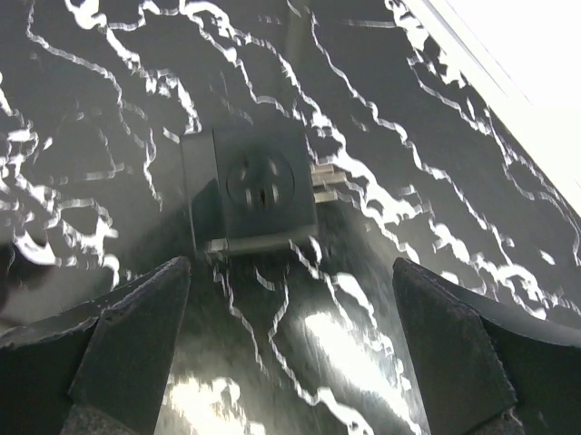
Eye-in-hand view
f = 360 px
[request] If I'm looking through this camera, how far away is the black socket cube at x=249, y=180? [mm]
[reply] 163 mm.
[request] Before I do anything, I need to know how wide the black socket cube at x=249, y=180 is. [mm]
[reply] 60 mm.
